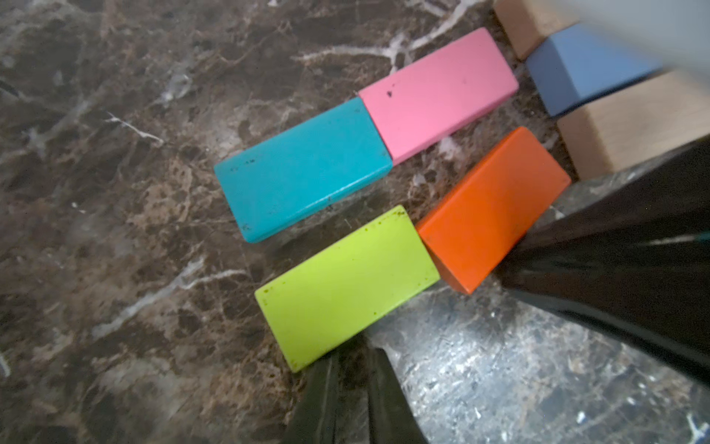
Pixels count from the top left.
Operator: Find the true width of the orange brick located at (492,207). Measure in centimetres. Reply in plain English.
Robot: Width-wise, the orange brick located at (492,207) comes in at 3.0 cm.
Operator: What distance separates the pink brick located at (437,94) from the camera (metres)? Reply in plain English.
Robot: The z-distance from the camera to the pink brick located at (437,94) is 0.098 m.
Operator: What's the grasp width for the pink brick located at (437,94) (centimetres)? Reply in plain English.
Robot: A grasp on the pink brick located at (437,94) requires a jaw opening of about 3.0 cm.
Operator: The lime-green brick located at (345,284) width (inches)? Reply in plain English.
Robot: The lime-green brick located at (345,284) has a width of 1.2 in.
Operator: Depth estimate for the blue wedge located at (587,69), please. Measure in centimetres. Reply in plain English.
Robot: From the viewpoint of this photo, the blue wedge located at (587,69) is 10.3 cm away.
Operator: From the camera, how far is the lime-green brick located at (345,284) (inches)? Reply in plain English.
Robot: The depth of the lime-green brick located at (345,284) is 3.5 in.
